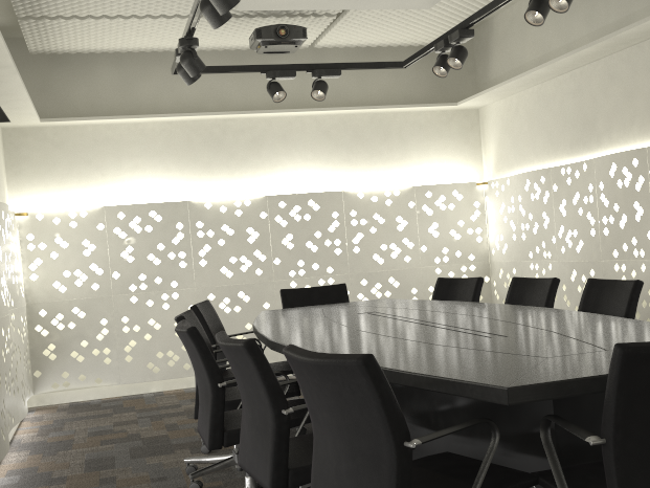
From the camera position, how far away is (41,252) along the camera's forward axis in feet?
22.1

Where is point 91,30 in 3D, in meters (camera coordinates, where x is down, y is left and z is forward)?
(-1.36, 1.49, 6.09)

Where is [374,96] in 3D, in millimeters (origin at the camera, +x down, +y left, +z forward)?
(-1180, -398, 7479)

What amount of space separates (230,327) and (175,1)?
8.32 ft

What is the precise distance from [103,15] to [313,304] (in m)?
2.19

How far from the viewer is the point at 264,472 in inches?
106

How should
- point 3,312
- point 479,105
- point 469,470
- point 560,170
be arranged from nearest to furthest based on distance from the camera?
point 469,470, point 3,312, point 560,170, point 479,105

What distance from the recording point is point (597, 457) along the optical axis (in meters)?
2.41

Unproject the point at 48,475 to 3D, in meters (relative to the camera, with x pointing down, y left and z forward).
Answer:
(1.12, 1.33, 4.54)

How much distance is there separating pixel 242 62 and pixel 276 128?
0.56 metres

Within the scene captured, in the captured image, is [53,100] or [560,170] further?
[53,100]

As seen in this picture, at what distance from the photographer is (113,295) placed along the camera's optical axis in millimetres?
6855

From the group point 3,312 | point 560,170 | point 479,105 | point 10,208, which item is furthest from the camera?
point 479,105

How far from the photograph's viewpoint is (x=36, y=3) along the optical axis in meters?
5.40

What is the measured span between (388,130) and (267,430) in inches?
200

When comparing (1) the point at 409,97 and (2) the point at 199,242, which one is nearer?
(2) the point at 199,242

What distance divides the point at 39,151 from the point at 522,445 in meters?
5.25

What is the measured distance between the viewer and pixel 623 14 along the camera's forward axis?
5.47m

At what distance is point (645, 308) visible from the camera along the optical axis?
535 cm

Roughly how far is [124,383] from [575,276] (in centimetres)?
332

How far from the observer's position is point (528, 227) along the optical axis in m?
6.94

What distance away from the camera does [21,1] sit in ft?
17.5

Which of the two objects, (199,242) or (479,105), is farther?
(479,105)
